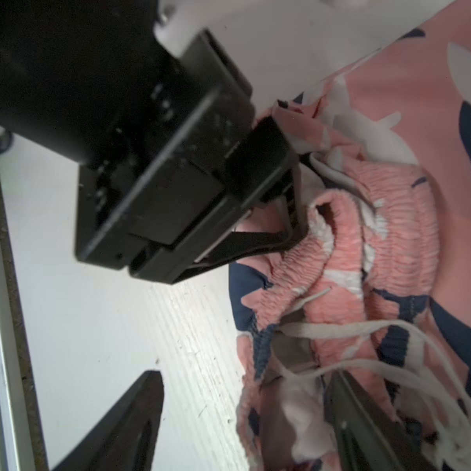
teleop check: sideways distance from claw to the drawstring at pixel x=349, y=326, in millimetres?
Something like 46 mm to the right.

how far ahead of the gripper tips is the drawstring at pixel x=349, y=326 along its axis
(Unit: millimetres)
Roughly 26 mm ahead of the tips.

